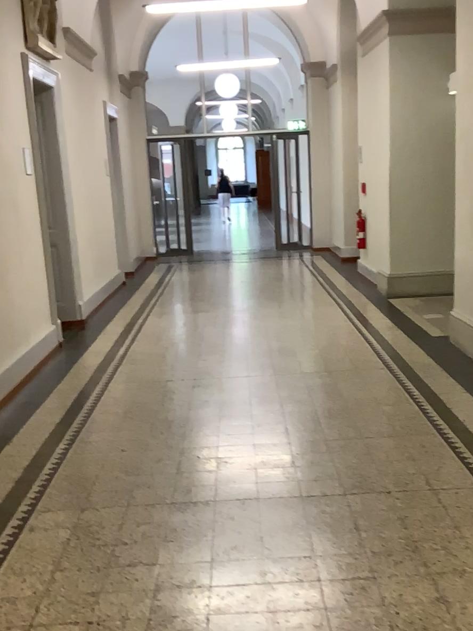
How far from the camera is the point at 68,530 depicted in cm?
360

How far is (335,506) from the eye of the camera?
3713 millimetres

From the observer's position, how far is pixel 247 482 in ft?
13.3

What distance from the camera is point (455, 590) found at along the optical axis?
2.90 metres

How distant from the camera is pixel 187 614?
2.85 m

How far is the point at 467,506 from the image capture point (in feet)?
11.9

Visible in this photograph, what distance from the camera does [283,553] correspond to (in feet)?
10.7
